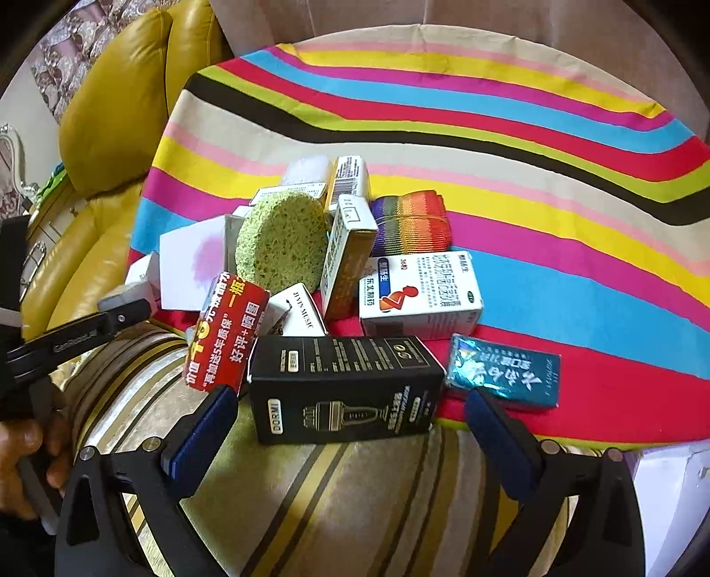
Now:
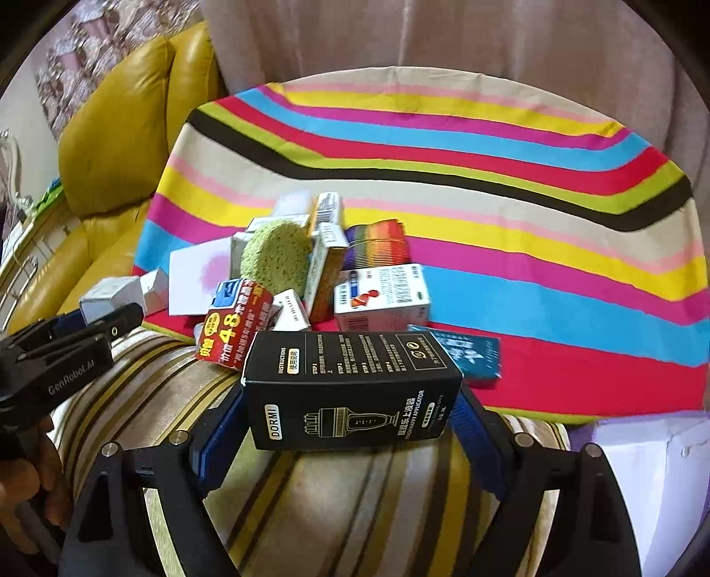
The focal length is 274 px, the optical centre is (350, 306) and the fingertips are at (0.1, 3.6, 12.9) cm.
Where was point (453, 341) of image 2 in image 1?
[508, 359]
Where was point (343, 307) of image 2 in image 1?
[370, 310]
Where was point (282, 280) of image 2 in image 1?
[290, 268]
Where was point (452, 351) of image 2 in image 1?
[507, 373]
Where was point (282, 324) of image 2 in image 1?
[291, 328]
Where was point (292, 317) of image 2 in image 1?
[303, 319]
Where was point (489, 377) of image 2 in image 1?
[546, 405]
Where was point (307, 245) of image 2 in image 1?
[323, 222]
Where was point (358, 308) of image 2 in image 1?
[390, 312]
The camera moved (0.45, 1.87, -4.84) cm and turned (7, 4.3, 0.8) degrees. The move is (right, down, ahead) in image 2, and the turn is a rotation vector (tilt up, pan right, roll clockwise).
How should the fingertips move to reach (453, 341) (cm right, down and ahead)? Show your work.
Same point in image 1: (508, 359)
Lens distortion: too large to triangulate
Estimated depth: about 17.5 cm
Right of the camera: about 7.0 cm
Down from the camera: about 2.3 cm
Offset = (right, down, depth) - fingertips = (7.0, 2.3, 17.5) - (0.1, 3.6, 12.9) = (6.9, -1.3, 4.6) cm
Is that point where the fingertips would close? no
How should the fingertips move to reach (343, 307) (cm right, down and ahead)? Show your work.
Same point in image 1: (370, 310)
Lens distortion: small
Without the rotation = (370, 310) rotated by (-7, -4.3, -0.8) degrees = (350, 344)
Disparity in y = 344 - 307 = 37 px
Pixels from centre = 344 - 306 = 38 px
Depth = (focal length * move down - pixels from centre * move ahead) / disparity = (274 * 1.87 - 38 * (-4.84)) / 37 = (512.38 - (-183.92)) / 37 = 696.3 / 37 = 18.8 cm
Right of the camera = (x - centre x) * depth / focal length = (343 - 350) * 18.8 / 274 = -0.5 cm
Down from the camera = (y - centre y) * depth / focal length = (307 - 306) * 18.8 / 274 = 0.1 cm
Offset = (right, down, depth) - fingertips = (-0.5, 0.1, 18.8) - (0.1, 3.6, 12.9) = (-0.6, -3.5, 5.9) cm
Is that point where the fingertips would close? no
